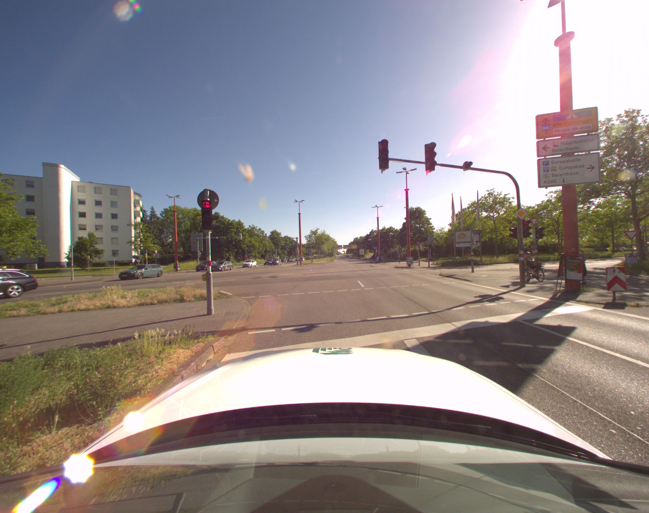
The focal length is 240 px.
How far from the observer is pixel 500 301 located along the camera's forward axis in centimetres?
784

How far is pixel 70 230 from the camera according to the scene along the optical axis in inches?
2018

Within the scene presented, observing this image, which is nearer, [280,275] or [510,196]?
[280,275]

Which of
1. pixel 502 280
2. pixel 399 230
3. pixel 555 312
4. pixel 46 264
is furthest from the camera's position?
pixel 399 230

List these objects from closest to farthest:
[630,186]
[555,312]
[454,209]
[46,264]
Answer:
[555,312], [630,186], [454,209], [46,264]

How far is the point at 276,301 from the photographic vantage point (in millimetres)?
8805

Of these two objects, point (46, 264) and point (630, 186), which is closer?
point (630, 186)

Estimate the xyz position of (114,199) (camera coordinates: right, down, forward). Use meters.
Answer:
(-49.14, -12.52, 55.56)

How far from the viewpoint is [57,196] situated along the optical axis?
48.0m

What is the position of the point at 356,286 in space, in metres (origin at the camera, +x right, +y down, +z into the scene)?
(1.41, 1.60, 12.41)

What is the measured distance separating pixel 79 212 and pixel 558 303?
76643 millimetres

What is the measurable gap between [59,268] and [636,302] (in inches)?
2718

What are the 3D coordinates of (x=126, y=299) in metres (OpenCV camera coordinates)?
(-7.87, 1.69, 9.41)

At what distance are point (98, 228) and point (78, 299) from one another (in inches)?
2445

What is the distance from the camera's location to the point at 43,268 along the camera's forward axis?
48016 mm

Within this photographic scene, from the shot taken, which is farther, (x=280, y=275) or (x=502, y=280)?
(x=280, y=275)

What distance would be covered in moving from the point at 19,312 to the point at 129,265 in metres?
56.2

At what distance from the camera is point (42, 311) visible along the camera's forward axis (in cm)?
797

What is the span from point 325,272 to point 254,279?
24.5 ft

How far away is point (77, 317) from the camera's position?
7.00 metres

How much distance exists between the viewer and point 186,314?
22.4ft

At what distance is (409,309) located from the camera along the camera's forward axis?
6.99 metres

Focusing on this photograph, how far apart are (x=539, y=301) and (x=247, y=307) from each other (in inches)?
368
